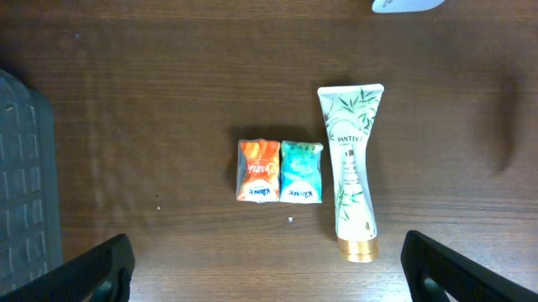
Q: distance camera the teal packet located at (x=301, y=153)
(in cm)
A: Roughly 32.5 cm from the viewpoint.
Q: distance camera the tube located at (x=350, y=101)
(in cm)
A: Roughly 32.3 cm from the viewpoint.
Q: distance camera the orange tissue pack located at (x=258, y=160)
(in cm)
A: Roughly 32.7 cm from the viewpoint.
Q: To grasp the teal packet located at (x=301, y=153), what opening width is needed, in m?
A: Looks like 0.047 m.
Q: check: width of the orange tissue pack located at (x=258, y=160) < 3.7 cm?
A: no
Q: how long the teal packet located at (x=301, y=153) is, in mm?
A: Approximately 72 mm.
